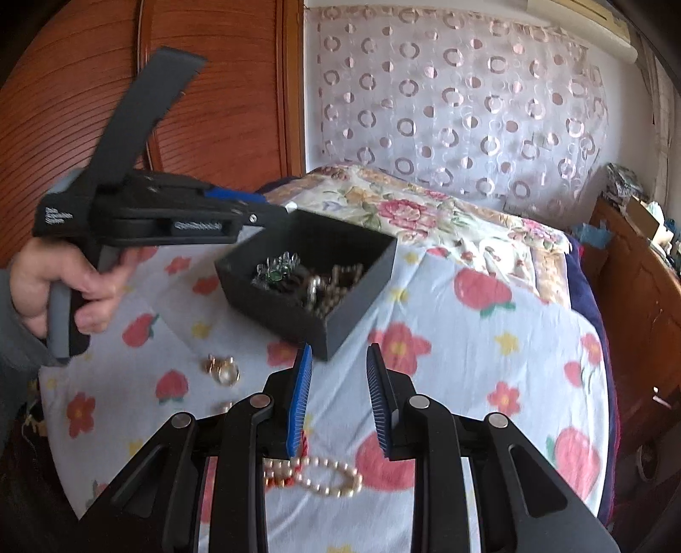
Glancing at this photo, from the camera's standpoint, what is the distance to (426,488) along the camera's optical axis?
0.046m

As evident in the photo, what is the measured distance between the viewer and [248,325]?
0.239 m

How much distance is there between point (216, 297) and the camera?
10.52 inches

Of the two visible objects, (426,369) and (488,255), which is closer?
(426,369)

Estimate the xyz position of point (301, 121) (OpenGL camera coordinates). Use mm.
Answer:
(-324, 1428, -1929)

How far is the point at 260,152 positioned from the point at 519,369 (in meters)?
1.262

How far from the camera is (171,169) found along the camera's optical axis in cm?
72.1

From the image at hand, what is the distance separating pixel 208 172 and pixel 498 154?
1.808 metres

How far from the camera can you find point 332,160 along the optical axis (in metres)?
2.112

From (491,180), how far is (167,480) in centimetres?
210.1

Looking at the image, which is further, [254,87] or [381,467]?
[254,87]

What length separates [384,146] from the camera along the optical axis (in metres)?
1.831

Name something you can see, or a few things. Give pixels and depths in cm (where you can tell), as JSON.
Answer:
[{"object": "pearl bracelet", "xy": [332, 479]}, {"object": "open black box", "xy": [362, 294], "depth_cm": 21.7}, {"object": "green stone", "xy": [275, 274], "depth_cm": 26.5}, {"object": "brownish bead necklace", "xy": [336, 285]}, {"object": "strawberry-print sheet", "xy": [468, 362], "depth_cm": 20.5}, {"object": "wooden wardrobe", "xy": [85, 85]}]

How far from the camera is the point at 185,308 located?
25.4 centimetres

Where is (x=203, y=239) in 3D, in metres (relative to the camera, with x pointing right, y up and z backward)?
(-0.068, 0.024, -0.118)

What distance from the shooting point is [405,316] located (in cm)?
24.9

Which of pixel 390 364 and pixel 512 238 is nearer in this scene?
pixel 390 364

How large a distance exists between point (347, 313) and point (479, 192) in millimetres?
1962
